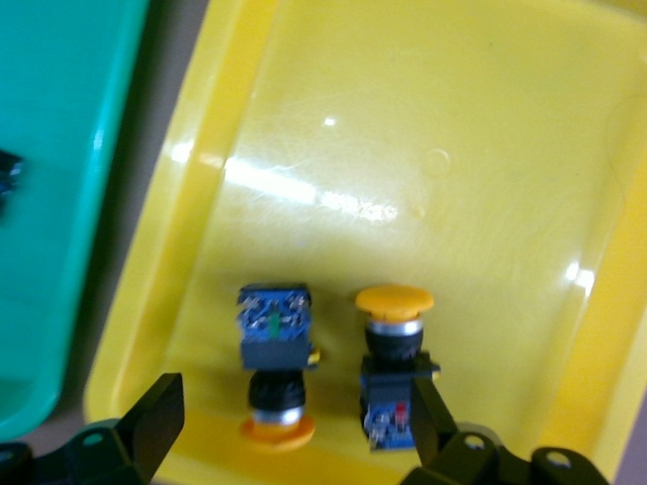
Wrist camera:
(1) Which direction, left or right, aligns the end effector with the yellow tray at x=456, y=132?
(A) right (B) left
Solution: (A)
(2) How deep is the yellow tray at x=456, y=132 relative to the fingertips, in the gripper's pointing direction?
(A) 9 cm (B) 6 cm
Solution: (B)
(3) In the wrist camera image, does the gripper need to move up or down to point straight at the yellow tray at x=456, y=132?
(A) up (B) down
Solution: (A)
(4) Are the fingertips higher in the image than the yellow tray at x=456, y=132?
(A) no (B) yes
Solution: (A)
